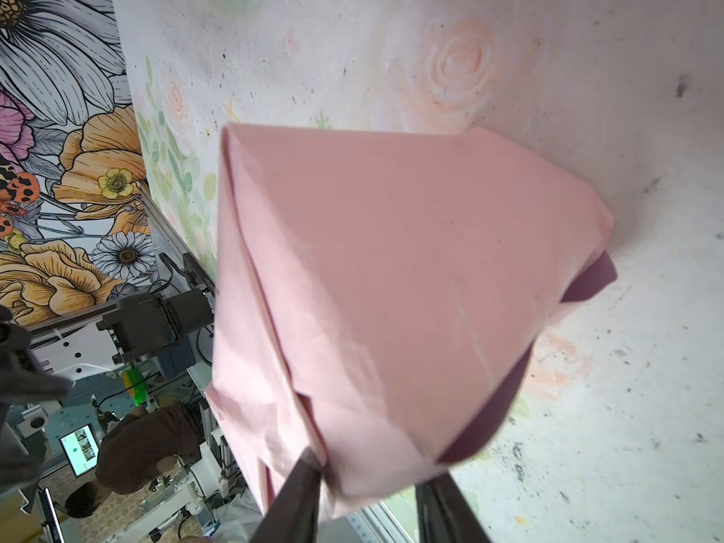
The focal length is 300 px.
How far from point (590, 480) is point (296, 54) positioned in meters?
0.321

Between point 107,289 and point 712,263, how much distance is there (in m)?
0.937

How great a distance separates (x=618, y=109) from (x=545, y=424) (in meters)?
0.155

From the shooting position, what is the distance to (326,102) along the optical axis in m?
0.223

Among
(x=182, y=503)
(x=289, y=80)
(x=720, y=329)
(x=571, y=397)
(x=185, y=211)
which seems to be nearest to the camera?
(x=720, y=329)

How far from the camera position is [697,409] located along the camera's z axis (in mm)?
124

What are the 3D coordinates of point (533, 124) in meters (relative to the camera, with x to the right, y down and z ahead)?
(0.078, -0.062, 0.139)

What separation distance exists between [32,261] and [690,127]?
0.877 meters

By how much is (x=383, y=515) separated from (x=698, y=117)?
0.417 meters

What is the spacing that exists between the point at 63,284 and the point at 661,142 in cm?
90.8

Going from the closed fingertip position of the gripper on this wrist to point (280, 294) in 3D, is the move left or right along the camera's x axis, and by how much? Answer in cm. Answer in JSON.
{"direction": "left", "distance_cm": 1.9}

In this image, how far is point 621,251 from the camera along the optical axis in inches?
5.06

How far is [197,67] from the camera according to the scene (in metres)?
0.335

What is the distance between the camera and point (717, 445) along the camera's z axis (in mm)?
123

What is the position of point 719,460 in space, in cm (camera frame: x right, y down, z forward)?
(15.6, 7.6, 12.3)

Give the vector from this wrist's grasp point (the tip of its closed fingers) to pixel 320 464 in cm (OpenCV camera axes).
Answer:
(-1.2, -0.7, -1.2)

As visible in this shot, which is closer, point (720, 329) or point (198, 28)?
point (720, 329)

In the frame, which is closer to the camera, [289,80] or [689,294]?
[689,294]

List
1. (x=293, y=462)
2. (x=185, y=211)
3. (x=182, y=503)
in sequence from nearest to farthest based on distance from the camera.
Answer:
(x=293, y=462)
(x=185, y=211)
(x=182, y=503)

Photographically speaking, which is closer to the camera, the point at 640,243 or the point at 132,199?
the point at 640,243

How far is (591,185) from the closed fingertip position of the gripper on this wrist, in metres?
0.138

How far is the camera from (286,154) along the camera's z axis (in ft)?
0.242

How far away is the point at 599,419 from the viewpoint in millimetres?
153

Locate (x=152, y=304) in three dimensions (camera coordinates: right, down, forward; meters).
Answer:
(-0.294, 0.045, 0.434)

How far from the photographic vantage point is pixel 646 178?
0.118 m

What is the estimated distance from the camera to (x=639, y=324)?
5.15 inches

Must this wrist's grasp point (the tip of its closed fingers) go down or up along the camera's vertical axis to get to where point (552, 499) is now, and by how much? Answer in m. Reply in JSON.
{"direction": "down", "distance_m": 0.082}
